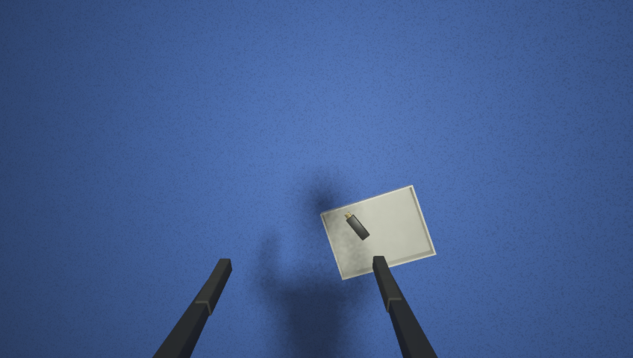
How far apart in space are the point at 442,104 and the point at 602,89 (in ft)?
0.620

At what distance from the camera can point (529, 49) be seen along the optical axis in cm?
29.9

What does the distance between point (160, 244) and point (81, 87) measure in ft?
0.969

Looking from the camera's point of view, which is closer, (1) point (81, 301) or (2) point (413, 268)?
(2) point (413, 268)

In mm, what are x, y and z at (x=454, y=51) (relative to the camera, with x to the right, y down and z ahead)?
(186, -171, 311)

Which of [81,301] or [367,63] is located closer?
[367,63]

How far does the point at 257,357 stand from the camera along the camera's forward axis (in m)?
0.365

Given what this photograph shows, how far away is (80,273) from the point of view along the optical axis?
0.403 metres

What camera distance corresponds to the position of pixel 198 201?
368mm

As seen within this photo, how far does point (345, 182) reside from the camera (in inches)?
13.25

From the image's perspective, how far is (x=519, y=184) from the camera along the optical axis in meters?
0.307

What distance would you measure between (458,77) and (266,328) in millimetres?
462

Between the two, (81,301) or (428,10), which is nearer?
(428,10)

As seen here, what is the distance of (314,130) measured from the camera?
1.115ft

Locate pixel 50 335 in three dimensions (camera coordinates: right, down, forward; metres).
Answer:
(-0.479, 0.283, 0.416)

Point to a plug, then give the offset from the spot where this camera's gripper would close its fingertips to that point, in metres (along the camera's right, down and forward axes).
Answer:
(357, 226), offset (0.067, 0.014, 0.183)

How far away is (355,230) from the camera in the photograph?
1.075 feet

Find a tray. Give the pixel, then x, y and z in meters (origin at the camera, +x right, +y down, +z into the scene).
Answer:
(385,228), at (0.098, 0.071, 0.329)

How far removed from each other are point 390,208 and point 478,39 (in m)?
0.254
